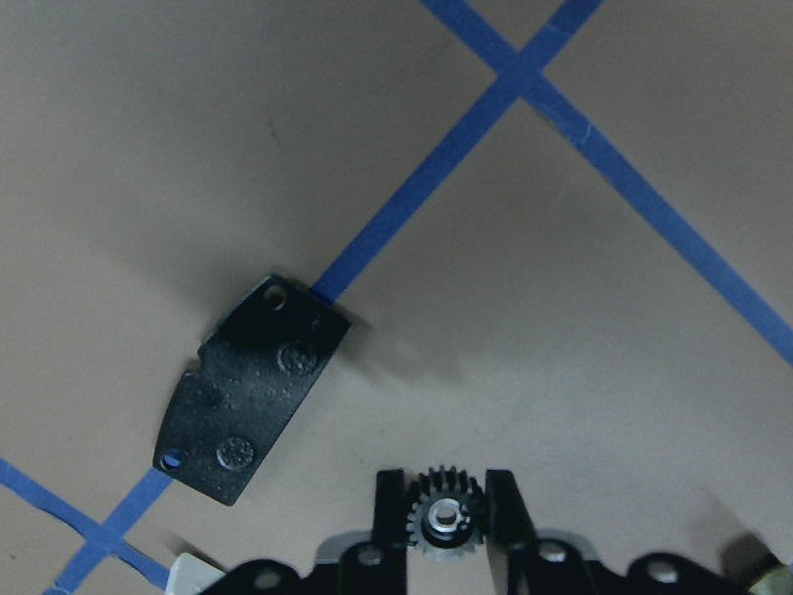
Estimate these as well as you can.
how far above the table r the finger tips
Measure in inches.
around 2 in
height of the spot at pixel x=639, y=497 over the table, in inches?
around 0 in
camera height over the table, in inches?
around 7 in
